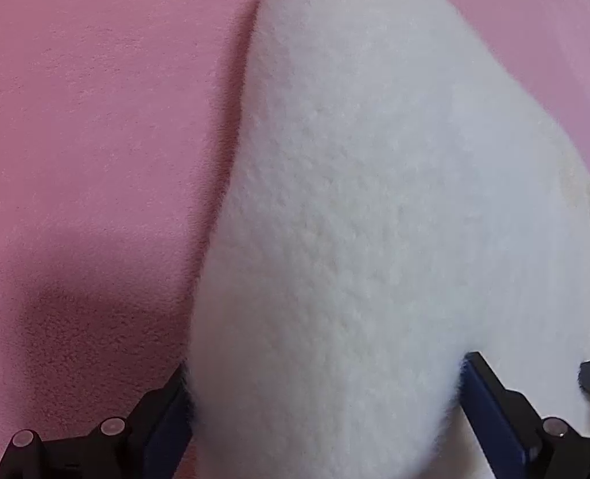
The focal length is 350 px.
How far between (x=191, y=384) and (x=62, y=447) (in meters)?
0.046

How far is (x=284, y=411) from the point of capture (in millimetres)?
87

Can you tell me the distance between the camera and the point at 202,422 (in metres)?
0.096

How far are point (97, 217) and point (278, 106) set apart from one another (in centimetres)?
6.7

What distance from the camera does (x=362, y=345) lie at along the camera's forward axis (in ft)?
0.300

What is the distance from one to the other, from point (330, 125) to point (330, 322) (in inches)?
2.26

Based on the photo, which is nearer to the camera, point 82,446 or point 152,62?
point 82,446

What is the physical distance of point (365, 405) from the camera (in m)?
0.088

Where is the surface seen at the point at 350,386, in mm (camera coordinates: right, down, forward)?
(14, 39, 88)

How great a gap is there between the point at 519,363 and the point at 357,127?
0.129 metres

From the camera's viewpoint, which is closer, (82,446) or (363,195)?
(82,446)

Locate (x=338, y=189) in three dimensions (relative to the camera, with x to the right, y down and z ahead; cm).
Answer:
(1.2, -1.4, 10.0)

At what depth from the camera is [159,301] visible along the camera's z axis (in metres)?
0.109

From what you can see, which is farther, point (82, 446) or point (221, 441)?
point (221, 441)

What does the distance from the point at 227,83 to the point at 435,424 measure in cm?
13.8

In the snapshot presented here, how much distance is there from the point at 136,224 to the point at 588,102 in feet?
1.244

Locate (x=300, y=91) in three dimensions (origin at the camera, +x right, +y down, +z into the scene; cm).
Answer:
(0.1, -4.7, 10.6)

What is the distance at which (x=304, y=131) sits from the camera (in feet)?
0.341

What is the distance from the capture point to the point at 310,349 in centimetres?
9.0

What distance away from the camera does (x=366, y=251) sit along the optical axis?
0.097 meters

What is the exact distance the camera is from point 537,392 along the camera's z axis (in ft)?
0.477
